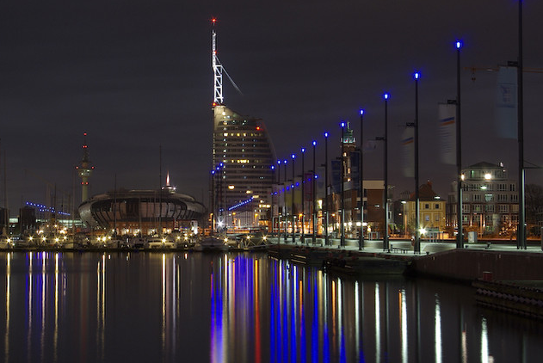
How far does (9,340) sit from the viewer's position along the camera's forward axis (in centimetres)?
3376

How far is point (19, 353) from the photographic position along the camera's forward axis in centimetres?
3013

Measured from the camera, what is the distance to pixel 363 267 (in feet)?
227

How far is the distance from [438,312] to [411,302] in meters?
5.90

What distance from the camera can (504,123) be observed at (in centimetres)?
4874

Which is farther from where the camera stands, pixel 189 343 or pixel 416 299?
pixel 416 299

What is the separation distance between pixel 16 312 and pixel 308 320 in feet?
51.2

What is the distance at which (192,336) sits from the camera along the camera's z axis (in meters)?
35.0

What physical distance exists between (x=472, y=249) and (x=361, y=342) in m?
25.1

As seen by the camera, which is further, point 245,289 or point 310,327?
point 245,289

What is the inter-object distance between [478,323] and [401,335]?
450 centimetres

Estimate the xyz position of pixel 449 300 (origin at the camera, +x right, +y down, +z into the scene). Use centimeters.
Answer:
(962, 644, 4731)

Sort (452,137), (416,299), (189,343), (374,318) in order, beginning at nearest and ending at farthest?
(189,343)
(374,318)
(416,299)
(452,137)

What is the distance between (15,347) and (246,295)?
1016 inches

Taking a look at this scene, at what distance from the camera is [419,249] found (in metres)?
72.7

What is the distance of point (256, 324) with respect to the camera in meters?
39.0

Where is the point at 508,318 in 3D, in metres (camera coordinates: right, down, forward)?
(10.24, 5.94, 38.06)

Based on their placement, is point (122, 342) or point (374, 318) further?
point (374, 318)

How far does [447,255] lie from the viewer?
6110 cm

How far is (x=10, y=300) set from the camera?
5197 cm

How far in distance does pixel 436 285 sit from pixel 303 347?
2915 cm

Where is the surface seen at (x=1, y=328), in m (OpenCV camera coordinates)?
(-11.94, 6.49, 37.76)

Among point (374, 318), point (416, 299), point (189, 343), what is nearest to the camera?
point (189, 343)
